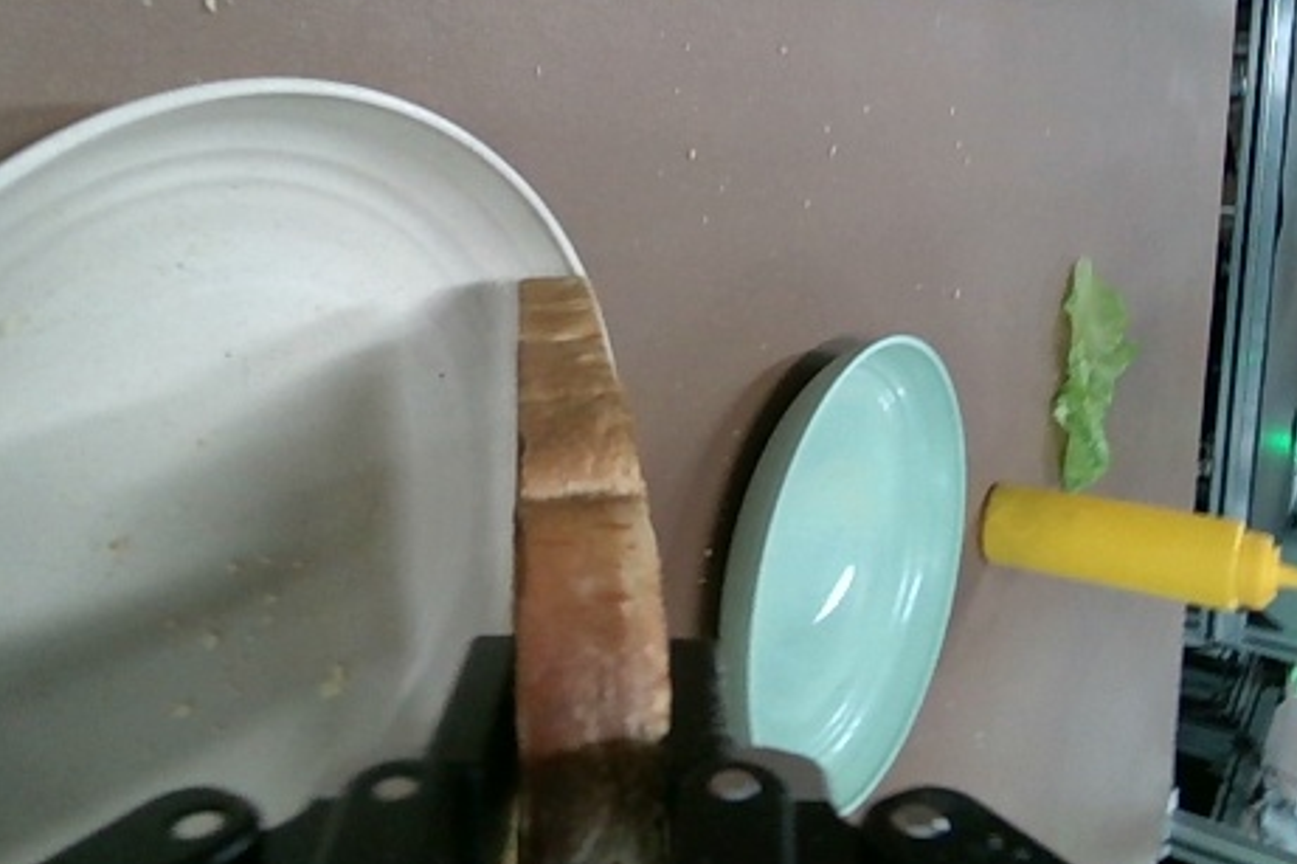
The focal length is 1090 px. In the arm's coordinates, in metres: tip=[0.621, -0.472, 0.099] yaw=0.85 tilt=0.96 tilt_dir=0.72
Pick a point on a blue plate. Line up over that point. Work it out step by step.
Blue plate: at (851, 536)
Where the gripper would land: (208, 544)
Error right in the image ≈ 0.308 m
Error up in the image ≈ -0.116 m
Image right, in the arm's axes = (cos(yaw), sin(yaw)) = (cos(0.85), sin(0.85)) = (0.660, 0.751)
Image up, in the arm's axes = (-sin(yaw), cos(yaw)) = (-0.751, 0.660)
Move = error right * image right + error up * image up = 0.308 * (0.660, 0.751) + (-0.116) * (-0.751, 0.660) = (0.290, 0.155) m
Goal = tip + move = (0.621, -0.472) + (0.290, 0.155) = (0.911, -0.317) m
Length of the move = sqrt(0.290^2 + 0.155^2) = 0.329 m
Lined up already (within 0.02 m)? 0.329 >= 0.02, so no
